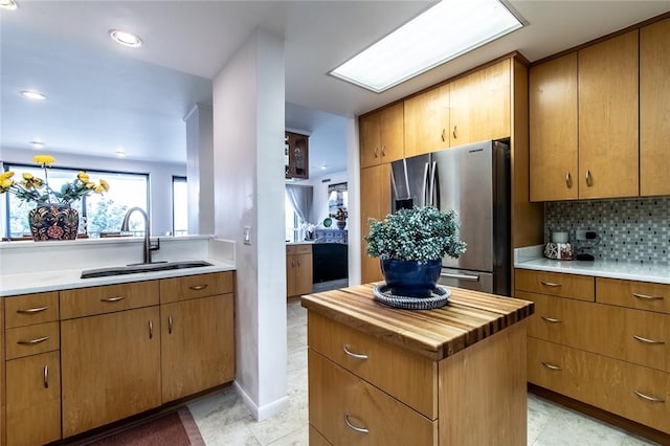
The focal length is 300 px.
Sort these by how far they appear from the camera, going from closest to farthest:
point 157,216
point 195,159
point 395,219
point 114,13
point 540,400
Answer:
point 395,219 < point 114,13 < point 540,400 < point 195,159 < point 157,216

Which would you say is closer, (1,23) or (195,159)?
(1,23)

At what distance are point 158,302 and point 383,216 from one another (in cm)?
206

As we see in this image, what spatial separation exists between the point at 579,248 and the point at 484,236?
925 mm

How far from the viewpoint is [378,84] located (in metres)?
2.68

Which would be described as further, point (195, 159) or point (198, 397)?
point (195, 159)

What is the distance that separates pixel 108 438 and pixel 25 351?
27.0 inches

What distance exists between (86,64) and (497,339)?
3.68 meters

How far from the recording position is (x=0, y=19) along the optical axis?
1721 mm

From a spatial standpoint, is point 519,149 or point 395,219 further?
point 519,149

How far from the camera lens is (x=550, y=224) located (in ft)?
8.25

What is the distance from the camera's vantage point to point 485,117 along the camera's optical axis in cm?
227

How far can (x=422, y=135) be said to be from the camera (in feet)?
8.87

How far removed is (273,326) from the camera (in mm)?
1913

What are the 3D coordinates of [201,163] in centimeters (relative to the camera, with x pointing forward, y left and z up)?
(361, 163, 72)

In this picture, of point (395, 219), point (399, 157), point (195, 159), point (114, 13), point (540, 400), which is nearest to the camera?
point (395, 219)

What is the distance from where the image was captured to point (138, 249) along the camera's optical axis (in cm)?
234

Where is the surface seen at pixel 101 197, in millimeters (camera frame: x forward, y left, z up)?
(6539, 5171, 567)

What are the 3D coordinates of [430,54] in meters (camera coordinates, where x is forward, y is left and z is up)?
(2.23, -0.72, 1.27)

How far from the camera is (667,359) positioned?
5.11 feet

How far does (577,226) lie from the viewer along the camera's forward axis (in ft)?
7.83

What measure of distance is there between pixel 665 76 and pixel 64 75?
15.5ft

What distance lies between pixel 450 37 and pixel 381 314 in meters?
2.00
